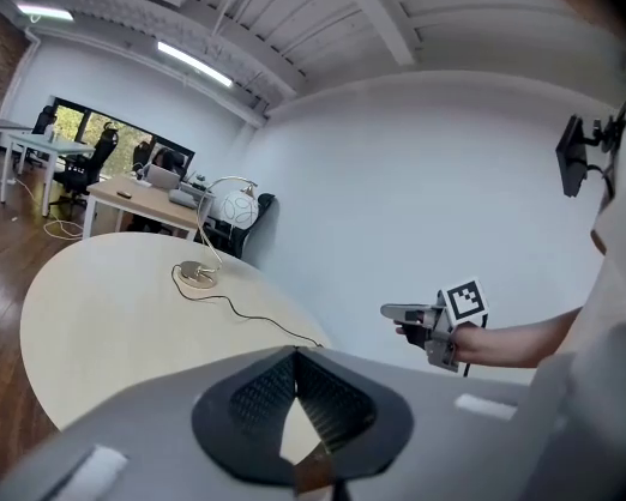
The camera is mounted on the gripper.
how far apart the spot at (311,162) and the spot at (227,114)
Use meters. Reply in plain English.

About 3.0m, straight-line.

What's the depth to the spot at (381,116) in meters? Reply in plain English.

Its depth is about 1.3m.

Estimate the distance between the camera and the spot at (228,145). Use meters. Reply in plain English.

The depth is 3.4m.

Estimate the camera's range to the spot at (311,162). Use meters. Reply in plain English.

I'd say 1.7m.

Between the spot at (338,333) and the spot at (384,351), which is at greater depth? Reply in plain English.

It's the spot at (338,333).

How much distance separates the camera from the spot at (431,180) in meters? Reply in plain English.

Looks like 0.9m.

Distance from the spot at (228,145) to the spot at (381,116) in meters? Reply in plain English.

~3.4m

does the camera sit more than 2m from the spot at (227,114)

yes

